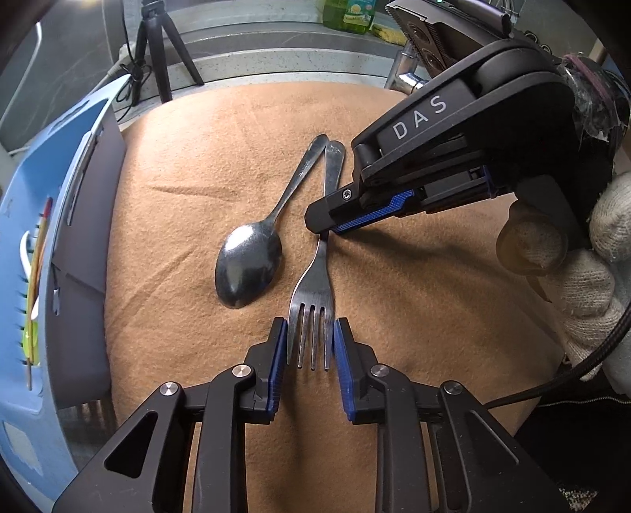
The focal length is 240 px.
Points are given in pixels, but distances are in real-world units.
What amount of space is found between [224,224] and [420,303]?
131mm

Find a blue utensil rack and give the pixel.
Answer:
(35, 252)

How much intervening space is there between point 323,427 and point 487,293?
148mm

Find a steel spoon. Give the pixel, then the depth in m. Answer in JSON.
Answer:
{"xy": [252, 268], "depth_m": 0.130}

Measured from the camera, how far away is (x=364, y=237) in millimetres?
155

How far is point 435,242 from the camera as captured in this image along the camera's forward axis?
0.529 ft

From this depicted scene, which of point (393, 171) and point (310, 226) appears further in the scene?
point (310, 226)

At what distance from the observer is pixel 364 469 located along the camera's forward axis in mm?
92

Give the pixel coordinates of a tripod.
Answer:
(157, 51)

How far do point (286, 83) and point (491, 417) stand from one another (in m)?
0.325

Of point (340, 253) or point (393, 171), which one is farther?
point (340, 253)

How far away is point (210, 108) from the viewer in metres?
0.192

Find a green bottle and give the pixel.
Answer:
(347, 15)

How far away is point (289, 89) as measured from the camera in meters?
0.222

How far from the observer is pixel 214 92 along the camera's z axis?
0.205 meters

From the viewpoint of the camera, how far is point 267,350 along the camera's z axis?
0.093 metres

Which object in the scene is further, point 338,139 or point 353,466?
point 338,139

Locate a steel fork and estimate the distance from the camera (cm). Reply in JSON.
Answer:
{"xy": [315, 292], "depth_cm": 13.3}

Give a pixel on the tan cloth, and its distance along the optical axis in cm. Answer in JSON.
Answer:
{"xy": [414, 308], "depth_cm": 13.7}

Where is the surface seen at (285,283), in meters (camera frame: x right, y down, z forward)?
(-0.015, 0.012, 0.134)

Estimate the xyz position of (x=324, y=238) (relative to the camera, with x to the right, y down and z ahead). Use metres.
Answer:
(0.008, -0.015, 0.147)

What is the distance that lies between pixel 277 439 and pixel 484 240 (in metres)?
0.209

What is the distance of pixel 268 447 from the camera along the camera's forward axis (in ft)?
0.304
